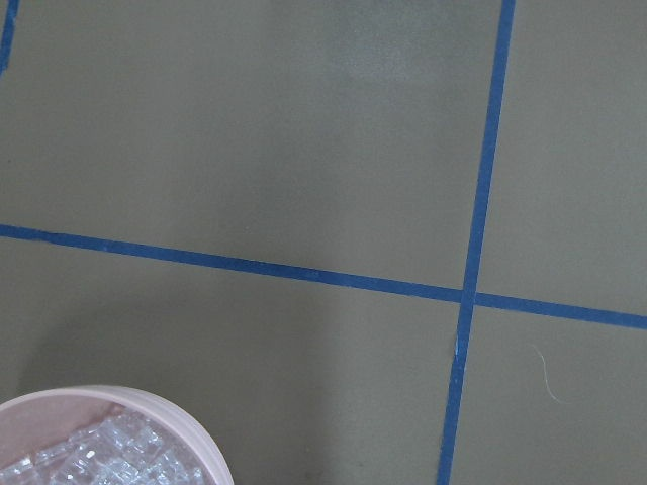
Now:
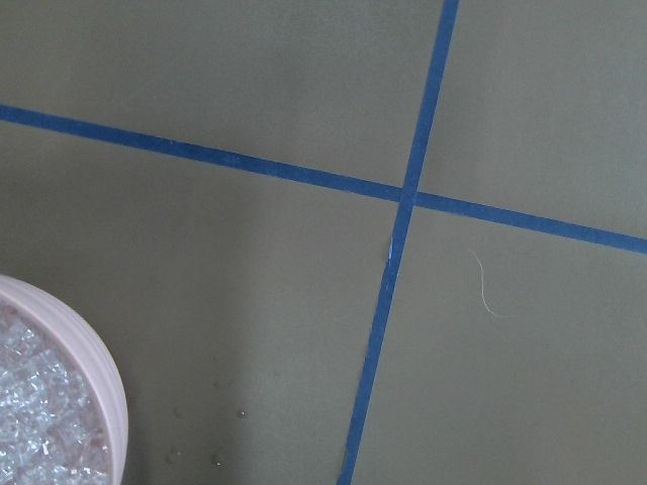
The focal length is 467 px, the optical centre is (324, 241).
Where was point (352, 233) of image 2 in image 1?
[420, 333]
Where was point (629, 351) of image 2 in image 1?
out of view
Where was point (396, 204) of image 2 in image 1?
[458, 305]
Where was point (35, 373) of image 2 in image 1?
[162, 472]
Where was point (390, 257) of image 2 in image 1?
[457, 352]
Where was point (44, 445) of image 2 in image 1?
out of view
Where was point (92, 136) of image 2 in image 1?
[198, 263]
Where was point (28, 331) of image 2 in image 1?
[153, 434]
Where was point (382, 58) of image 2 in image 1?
[435, 181]
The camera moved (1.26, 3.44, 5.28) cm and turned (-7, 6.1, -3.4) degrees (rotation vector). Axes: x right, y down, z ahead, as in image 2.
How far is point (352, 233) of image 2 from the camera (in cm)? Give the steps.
Same point in image 1: (420, 333)
Lens distortion: small
Corrected for the turn = (420, 333) rotated by (7, -6.1, 3.4) degrees = (364, 278)
Parallax in y = 278 - 233 = 45 px
Pixels from centre = 278 - 241 = 37 px
Depth = (focal length · move down - pixels from centre · move ahead) / parallax = (467 · 3.44 - 37 · 5.28) / 45 = (1606.48 - 195.36) / 45 = 1411.12 / 45 = 31.4 cm
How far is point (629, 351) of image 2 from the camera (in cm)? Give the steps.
Same point in image 1: out of view, so can't triangulate
Estimated depth ≈ 33.9 cm
